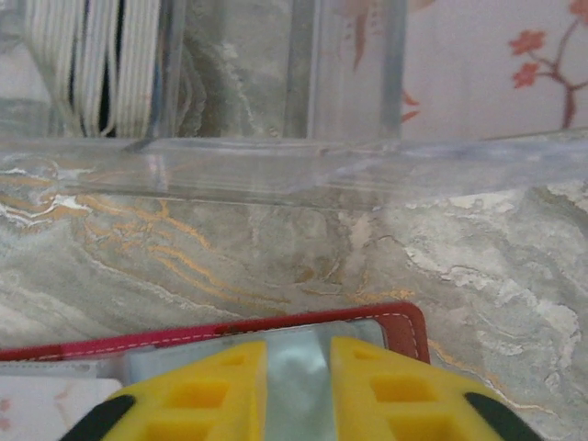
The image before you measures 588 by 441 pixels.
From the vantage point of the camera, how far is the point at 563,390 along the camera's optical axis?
99mm

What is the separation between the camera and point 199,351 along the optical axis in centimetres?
9.8

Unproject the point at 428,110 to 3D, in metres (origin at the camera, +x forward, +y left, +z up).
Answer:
(0.057, -0.021, 0.017)

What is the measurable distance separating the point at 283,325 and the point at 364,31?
8.8 centimetres

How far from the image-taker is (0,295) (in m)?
0.104

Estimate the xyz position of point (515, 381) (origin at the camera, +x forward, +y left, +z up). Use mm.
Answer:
(99, -62, -45)

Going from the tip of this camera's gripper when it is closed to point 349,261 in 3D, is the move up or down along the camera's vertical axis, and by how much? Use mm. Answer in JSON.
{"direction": "up", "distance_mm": 24}

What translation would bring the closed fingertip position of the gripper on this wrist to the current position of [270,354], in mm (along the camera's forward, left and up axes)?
(7, 8, -2)

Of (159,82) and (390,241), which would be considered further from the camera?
(390,241)

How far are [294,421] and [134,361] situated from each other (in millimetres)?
47

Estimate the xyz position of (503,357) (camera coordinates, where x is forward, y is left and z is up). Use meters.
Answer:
(0.100, -0.059, -0.038)

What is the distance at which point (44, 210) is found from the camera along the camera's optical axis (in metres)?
0.104

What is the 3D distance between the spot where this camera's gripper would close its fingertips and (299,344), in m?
0.006

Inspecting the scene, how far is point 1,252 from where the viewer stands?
0.342 ft

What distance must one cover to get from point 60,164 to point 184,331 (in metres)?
0.061

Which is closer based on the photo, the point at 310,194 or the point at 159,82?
the point at 159,82

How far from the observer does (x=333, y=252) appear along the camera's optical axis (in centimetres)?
10.2

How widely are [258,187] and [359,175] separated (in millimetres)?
29

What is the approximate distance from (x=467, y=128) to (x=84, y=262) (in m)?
0.104

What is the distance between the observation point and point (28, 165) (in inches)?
4.13

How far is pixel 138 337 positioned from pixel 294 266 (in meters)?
0.049

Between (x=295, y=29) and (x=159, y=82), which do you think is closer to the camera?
(x=159, y=82)

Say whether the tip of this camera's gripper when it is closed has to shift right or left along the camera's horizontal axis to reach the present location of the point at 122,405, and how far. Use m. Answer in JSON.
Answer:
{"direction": "left", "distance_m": 0.031}

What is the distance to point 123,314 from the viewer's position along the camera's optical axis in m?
0.103

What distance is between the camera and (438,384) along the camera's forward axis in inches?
2.63
